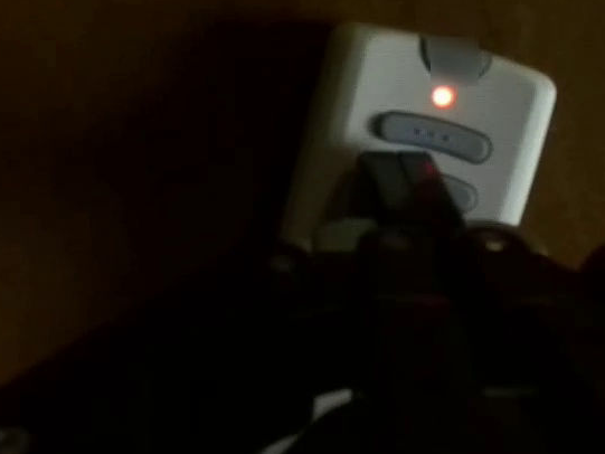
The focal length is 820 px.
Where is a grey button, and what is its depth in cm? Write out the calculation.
Position in the image: (416, 130)
Opposite edges: (376, 120), (491, 149)
Size in pixels = sqrt((491 - 376)**2 + (149 - 120)**2) = 119 px
Real size ~ 2.7 cm
Depth = focal length * real size / size in pixels = 820 * 2.7 / 119 = 18.6 cm
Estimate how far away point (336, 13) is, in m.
0.192
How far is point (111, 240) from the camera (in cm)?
20.1
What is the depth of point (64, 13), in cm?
18.9
